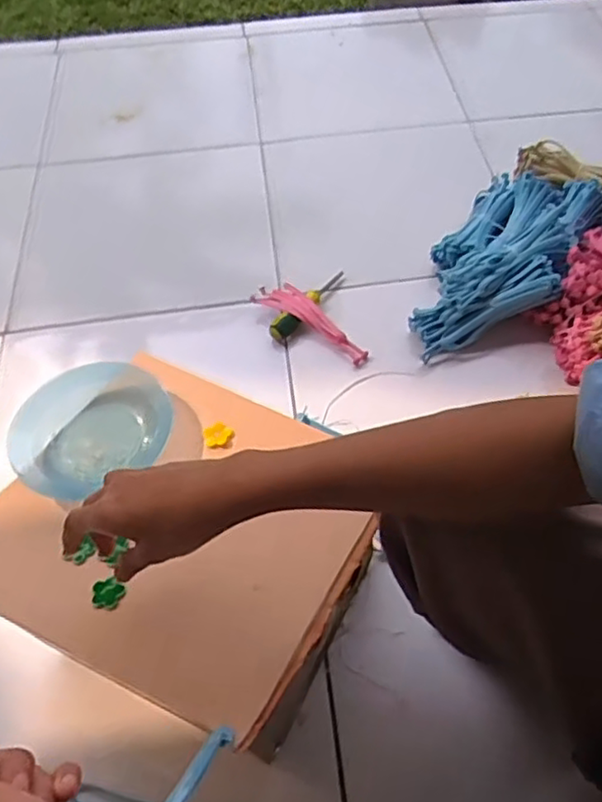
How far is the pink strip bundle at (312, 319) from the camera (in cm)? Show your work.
Edges: (258, 291), (367, 360)
Physical size ≈ 18.7 cm
Size in the image = √((367 - 258)² + (360 - 291)²) = 129 px
Focal length ≈ 650 px
Depth = focal length × physical size / size in the image = 650 × 18.7 / 129 = 94.2 cm
